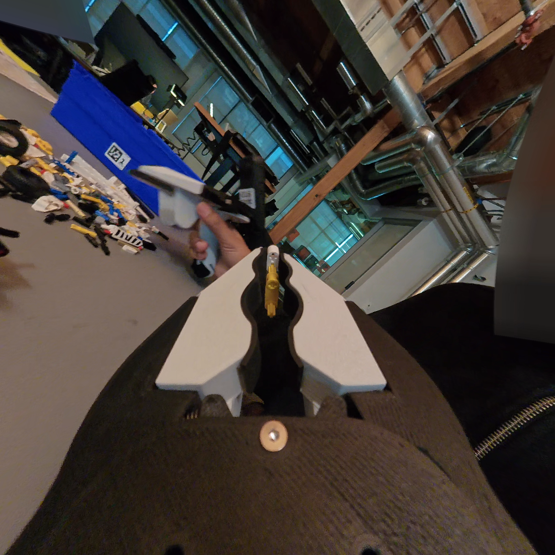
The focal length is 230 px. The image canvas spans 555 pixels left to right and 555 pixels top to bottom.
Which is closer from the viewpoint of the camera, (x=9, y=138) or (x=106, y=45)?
(x=9, y=138)

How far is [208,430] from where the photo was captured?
0.051 m

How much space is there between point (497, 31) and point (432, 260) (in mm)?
2168

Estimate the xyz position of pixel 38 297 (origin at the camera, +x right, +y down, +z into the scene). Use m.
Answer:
(-0.158, 0.013, 0.154)

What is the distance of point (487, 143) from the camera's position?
2.564m

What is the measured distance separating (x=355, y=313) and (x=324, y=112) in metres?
5.091

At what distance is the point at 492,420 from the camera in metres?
0.184

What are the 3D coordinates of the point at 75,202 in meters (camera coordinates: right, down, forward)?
(-0.231, -0.086, 0.266)

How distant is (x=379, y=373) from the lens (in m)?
0.067

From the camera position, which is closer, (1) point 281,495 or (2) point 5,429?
(1) point 281,495

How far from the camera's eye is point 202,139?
5.885 feet

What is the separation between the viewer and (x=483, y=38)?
2.099m

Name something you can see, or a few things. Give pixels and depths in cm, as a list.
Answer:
- yellow pin [271, 286]: 12.8 cm

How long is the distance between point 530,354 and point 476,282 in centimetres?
319.5

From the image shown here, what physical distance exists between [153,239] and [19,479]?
320 millimetres

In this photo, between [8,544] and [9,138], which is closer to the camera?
[8,544]

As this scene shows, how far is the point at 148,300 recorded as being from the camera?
0.241m

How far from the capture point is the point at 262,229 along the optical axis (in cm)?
39.1
